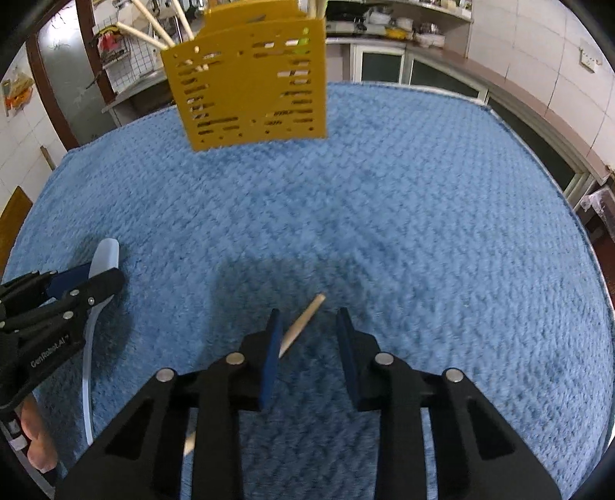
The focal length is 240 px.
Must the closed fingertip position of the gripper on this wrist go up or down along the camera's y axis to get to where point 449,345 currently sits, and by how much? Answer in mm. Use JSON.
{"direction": "down", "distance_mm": 19}

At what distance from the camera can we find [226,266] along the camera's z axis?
151mm

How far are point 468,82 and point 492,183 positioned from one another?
0.856 meters

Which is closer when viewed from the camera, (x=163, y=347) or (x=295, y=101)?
(x=163, y=347)

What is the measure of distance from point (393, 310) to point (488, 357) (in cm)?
7.6

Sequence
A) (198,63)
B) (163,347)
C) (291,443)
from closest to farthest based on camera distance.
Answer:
(291,443) → (163,347) → (198,63)

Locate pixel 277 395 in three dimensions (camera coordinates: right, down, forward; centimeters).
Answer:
(-1.6, 7.6, 10.8)

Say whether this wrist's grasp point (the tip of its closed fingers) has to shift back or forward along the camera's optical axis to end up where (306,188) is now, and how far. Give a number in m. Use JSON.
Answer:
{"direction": "forward", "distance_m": 0.056}

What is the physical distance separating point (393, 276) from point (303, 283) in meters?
0.057

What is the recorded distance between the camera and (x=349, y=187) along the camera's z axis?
18.5cm

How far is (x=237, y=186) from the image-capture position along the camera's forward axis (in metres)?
0.192

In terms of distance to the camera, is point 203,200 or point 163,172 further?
point 163,172

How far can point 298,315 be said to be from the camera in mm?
132

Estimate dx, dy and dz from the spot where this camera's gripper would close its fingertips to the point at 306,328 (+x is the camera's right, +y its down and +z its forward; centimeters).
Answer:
(-0.2, 0.6, -0.1)

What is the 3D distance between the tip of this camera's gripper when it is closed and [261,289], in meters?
0.035

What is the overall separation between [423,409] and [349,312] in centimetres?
7.3

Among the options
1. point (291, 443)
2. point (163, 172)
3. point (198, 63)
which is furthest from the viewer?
point (163, 172)

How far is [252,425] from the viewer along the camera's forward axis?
3.91 inches

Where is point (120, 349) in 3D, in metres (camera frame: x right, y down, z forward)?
(-0.133, 0.069, 0.118)

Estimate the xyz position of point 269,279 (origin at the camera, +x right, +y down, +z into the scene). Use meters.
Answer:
(-0.024, 0.016, 0.145)

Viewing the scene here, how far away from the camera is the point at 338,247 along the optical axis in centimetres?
15.5

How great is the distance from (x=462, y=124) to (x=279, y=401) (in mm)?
394

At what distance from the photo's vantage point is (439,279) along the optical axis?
138mm

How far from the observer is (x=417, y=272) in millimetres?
143

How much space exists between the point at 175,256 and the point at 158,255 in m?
0.017

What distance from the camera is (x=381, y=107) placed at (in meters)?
0.271

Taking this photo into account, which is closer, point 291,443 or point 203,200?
point 291,443
